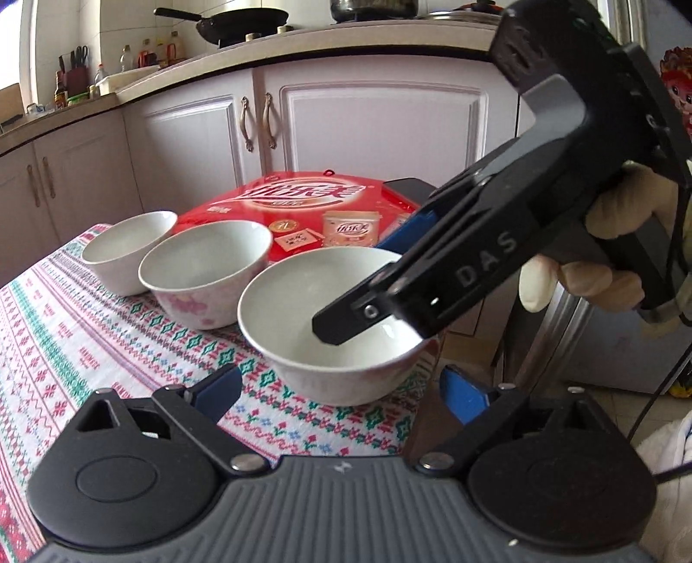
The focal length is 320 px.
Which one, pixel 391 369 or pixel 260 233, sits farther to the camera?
pixel 260 233

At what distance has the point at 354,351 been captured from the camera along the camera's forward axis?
0.640 ft

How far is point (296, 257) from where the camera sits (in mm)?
208

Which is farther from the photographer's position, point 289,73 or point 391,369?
point 289,73

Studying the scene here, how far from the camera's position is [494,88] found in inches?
18.66

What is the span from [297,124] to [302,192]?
0.925ft

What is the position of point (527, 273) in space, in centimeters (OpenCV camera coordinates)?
(9.0, -0.9, 13.8)

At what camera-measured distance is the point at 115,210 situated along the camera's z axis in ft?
3.094

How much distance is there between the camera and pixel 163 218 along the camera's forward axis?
0.306 m

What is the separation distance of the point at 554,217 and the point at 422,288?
0.048 meters

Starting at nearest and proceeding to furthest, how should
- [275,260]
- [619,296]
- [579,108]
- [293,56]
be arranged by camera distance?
[579,108]
[619,296]
[275,260]
[293,56]

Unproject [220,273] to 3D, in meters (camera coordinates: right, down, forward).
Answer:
(-0.108, -0.016, 0.272)

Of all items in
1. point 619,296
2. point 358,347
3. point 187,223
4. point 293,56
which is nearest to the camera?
point 619,296

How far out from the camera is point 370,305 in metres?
0.122

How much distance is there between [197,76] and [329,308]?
0.833 m

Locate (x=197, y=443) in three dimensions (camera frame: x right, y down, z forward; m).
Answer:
(-0.035, 0.036, 0.065)

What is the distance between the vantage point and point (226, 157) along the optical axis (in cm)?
78.5

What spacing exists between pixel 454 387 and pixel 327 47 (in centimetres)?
65.1

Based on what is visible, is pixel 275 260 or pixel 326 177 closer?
pixel 275 260

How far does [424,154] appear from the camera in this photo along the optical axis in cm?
61.3

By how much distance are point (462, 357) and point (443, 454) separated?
0.882 meters

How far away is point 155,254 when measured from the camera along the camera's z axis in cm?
23.5

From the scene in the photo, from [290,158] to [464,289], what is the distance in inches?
29.06
